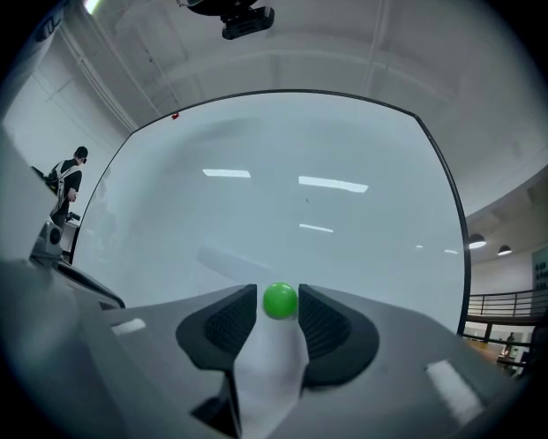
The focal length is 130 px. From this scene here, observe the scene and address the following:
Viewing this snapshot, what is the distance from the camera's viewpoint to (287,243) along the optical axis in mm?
130

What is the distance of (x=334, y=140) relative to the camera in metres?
0.173

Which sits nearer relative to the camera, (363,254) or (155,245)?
(363,254)

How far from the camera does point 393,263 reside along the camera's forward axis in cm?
10.6

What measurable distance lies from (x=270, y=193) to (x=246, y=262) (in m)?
0.081

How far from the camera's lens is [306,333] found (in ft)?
0.294

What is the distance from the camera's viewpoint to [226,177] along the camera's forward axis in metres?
0.171

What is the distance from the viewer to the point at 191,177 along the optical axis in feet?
0.605

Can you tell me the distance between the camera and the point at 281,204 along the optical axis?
0.146 meters

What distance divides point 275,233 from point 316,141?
14.9 cm

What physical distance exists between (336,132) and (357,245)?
176 mm

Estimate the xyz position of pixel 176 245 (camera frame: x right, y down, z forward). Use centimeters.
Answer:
(-12.4, 3.4, 14.6)

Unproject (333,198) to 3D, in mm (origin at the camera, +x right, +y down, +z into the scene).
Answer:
(66, -24, 140)

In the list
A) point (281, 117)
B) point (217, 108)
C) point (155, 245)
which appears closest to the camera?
point (155, 245)

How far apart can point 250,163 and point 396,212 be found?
7.74 inches

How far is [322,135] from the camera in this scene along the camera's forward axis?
17.9 cm

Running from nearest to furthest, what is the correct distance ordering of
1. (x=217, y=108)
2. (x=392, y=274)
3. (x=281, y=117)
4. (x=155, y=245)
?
1. (x=392, y=274)
2. (x=155, y=245)
3. (x=281, y=117)
4. (x=217, y=108)

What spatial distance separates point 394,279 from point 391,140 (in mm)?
220

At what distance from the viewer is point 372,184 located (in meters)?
0.140

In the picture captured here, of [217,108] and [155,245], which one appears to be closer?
[155,245]

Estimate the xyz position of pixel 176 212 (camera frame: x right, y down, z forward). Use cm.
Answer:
(-13.7, -0.9, 16.4)

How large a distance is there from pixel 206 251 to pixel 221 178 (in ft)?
0.321

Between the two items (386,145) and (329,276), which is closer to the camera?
(329,276)
